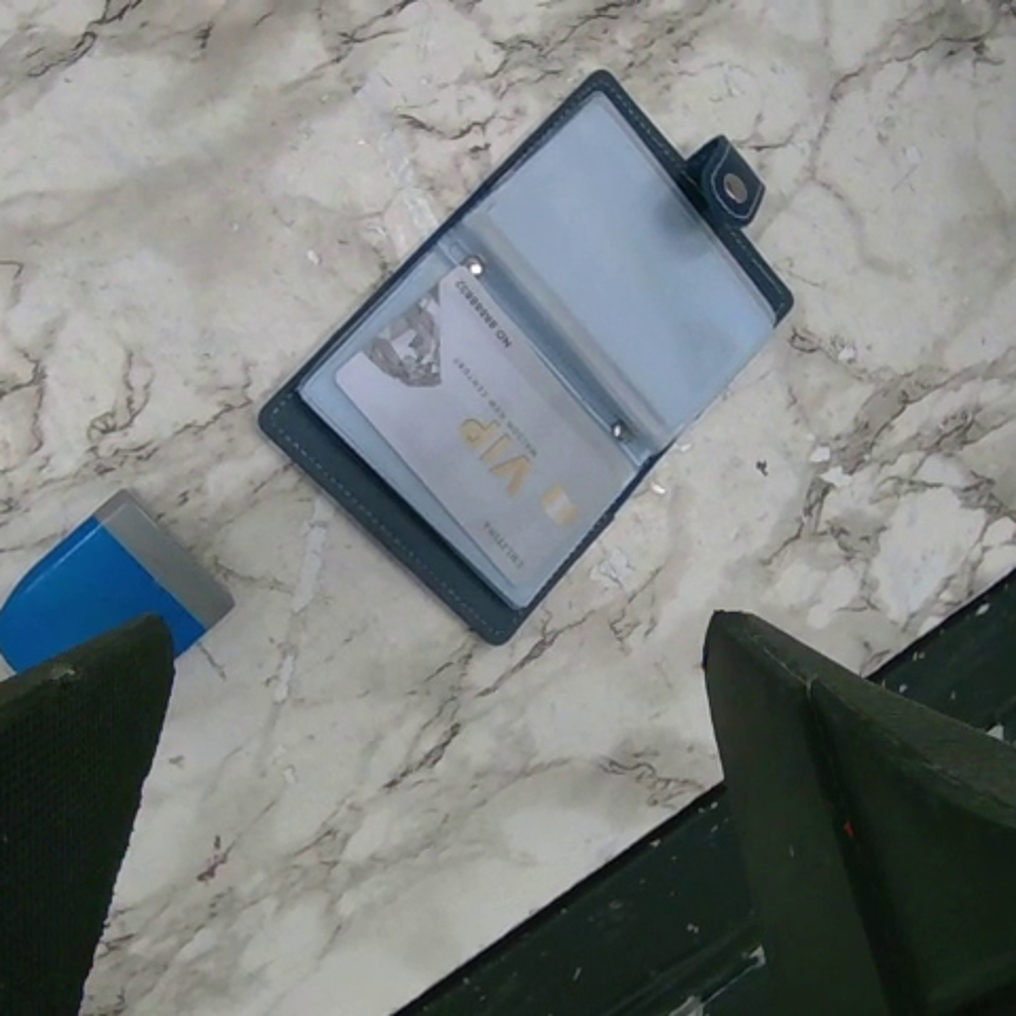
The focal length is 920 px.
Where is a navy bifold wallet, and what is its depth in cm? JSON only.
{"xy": [483, 411], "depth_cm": 27.7}
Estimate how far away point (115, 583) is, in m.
0.236
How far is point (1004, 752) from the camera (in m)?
0.089
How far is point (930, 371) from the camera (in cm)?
34.2
